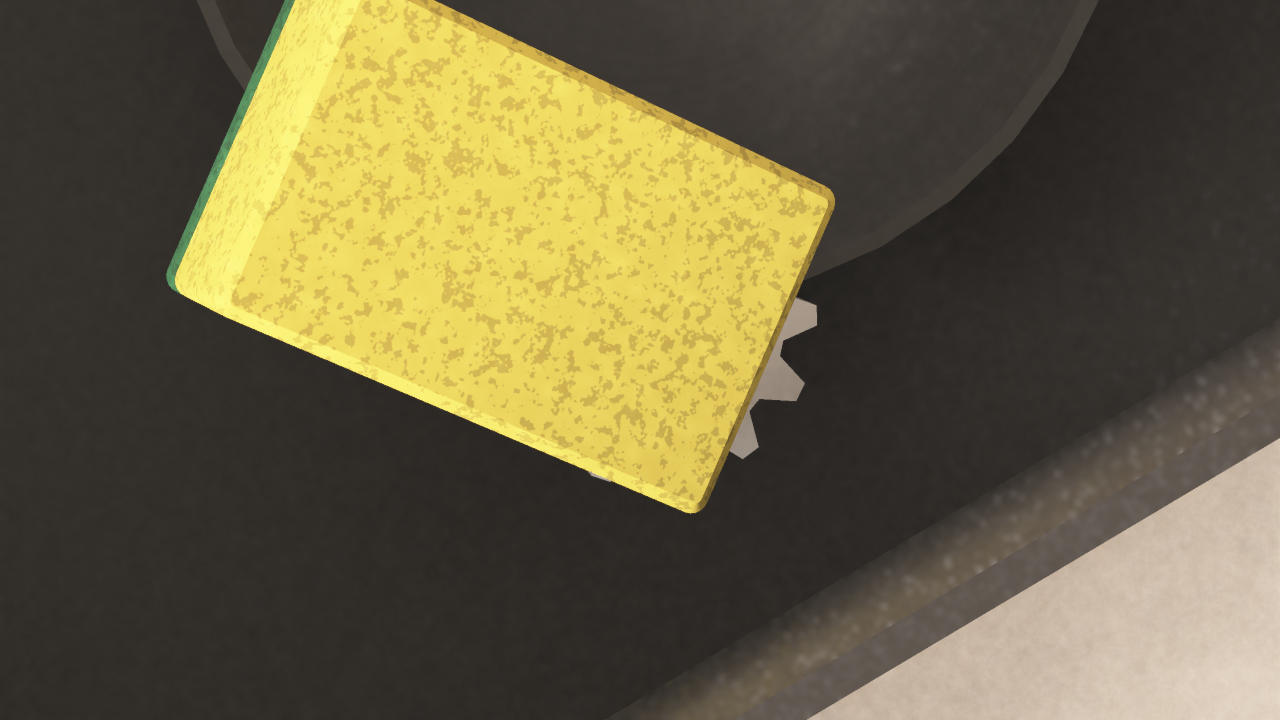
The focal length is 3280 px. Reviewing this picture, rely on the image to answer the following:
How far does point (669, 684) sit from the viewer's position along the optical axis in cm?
63.5

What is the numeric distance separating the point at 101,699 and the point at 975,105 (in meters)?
0.206

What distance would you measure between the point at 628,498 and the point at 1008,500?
0.291ft

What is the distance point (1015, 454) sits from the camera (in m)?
0.647

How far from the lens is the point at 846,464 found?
2.121ft

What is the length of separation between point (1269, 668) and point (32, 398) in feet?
0.820

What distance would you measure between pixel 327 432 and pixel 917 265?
121 millimetres

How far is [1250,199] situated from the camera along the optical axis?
2.127ft

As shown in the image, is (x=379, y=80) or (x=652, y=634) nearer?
(x=379, y=80)

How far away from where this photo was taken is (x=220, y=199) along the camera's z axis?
52.6cm

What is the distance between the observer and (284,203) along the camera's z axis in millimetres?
505

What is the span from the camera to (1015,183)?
2.128ft

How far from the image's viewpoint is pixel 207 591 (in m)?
0.646

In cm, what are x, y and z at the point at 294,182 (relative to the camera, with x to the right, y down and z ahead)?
(-5.3, -2.7, 50.5)

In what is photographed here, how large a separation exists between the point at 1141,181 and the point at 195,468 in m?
0.195

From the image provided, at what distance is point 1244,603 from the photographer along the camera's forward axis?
0.649 metres

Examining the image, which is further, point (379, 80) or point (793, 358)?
point (793, 358)

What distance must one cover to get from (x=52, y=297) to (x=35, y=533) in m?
0.047

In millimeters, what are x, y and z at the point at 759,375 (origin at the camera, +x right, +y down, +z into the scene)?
(20, 3, 537)

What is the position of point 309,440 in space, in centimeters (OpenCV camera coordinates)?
(-6.5, 1.6, 64.7)
